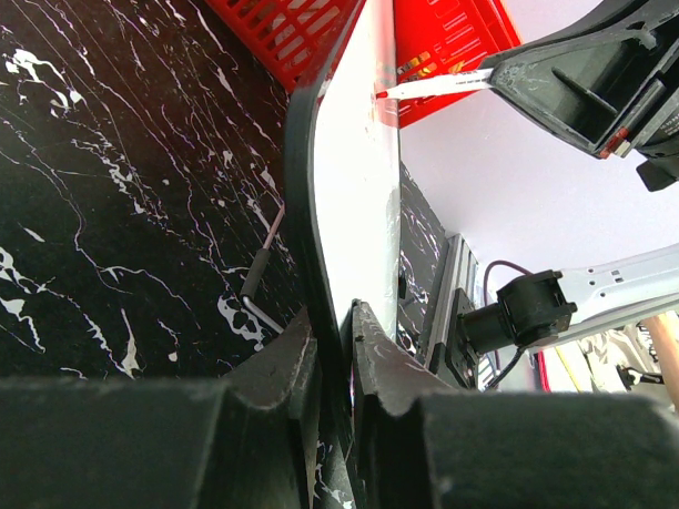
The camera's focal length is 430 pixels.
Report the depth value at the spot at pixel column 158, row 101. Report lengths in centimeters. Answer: 33.3 centimeters
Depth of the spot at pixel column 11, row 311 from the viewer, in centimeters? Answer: 19.3 centimeters
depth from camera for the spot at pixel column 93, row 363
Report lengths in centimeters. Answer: 21.1 centimeters
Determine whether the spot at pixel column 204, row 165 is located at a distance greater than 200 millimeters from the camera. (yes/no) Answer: yes
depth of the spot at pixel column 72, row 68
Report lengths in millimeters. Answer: 281 millimeters
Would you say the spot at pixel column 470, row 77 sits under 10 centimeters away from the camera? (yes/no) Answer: no
